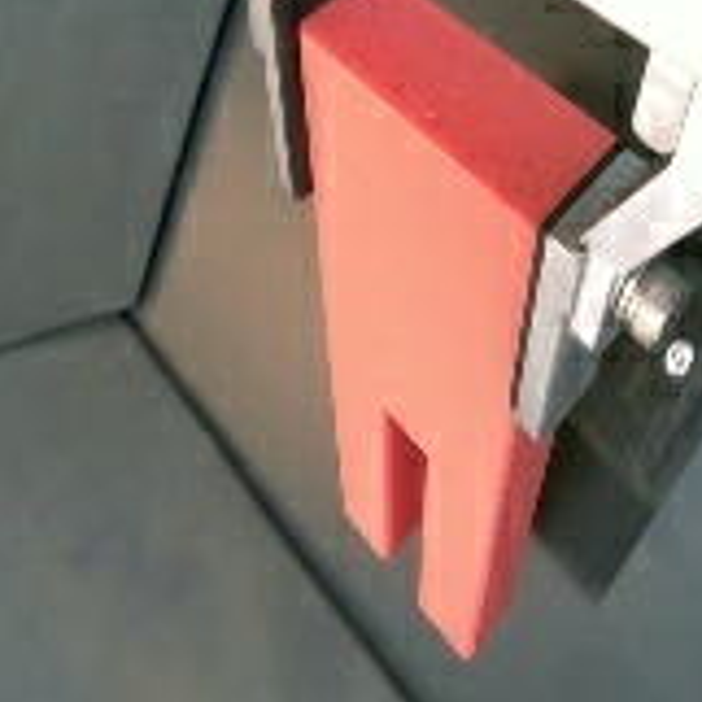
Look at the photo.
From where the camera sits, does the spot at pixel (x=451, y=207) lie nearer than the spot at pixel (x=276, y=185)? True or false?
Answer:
true
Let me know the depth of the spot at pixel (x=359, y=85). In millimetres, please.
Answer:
131 mm
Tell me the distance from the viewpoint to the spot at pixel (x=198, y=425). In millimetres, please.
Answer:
423 mm
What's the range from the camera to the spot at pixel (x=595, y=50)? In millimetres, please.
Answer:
277 mm
